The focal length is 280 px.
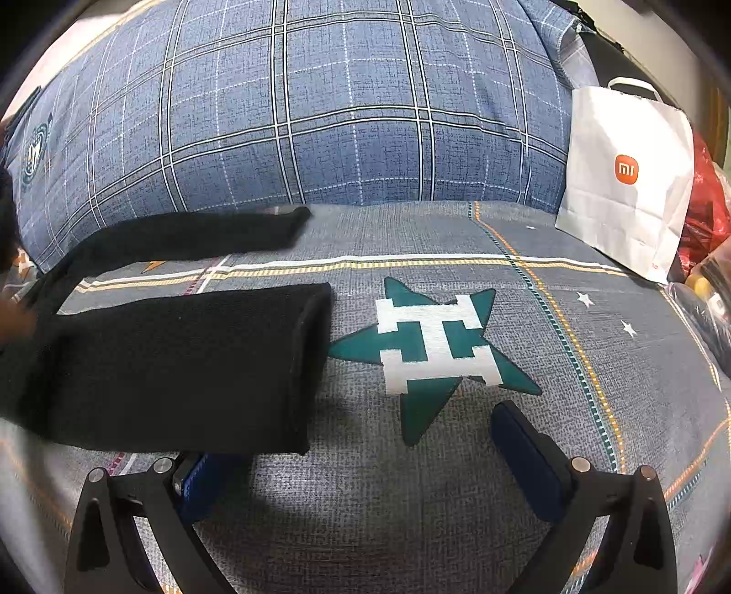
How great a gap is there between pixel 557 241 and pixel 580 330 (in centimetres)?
14.6

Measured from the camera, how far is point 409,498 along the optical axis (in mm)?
89

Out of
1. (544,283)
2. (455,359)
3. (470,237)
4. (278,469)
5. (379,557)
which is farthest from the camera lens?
(470,237)

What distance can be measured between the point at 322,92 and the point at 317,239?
0.191 meters

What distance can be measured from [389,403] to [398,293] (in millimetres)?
73

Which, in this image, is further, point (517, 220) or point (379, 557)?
point (517, 220)

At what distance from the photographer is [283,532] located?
0.078 metres

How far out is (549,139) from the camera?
10.64 inches

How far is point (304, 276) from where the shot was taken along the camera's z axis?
18.0 cm

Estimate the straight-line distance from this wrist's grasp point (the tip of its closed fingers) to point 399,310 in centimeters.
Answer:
5.3

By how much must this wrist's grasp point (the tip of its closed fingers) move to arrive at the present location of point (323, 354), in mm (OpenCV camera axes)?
(-23, -20, 5)

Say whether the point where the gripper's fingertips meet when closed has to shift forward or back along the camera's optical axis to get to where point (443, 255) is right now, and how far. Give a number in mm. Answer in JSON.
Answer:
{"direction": "forward", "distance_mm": 72}

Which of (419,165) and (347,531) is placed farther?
(419,165)

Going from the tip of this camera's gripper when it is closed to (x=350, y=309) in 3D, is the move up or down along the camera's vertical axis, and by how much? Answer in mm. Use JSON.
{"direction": "up", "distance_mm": 43}

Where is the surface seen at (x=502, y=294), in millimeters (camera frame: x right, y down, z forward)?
(87, -17, 168)

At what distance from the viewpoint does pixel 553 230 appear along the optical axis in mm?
267

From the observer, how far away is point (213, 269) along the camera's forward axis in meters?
0.193

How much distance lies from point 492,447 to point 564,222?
0.347m

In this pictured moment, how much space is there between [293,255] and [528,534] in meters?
0.219

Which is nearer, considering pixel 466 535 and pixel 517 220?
pixel 466 535

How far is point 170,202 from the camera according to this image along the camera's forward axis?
0.276 meters

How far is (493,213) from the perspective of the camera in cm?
28.3

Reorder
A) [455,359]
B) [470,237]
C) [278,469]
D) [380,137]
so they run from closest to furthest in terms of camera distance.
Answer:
[278,469]
[455,359]
[470,237]
[380,137]

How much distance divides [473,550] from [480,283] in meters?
0.155

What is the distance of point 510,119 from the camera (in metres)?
0.258

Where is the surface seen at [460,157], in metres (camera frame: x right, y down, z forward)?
(0.109, -0.194, 0.282)

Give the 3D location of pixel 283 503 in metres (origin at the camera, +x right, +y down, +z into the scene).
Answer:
(-0.032, 0.068, 0.086)
